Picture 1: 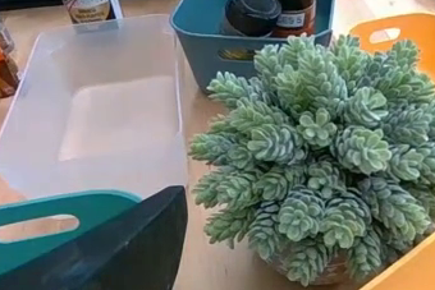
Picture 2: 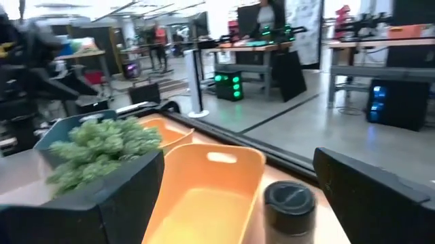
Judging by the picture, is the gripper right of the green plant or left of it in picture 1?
left

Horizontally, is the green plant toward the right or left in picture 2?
left

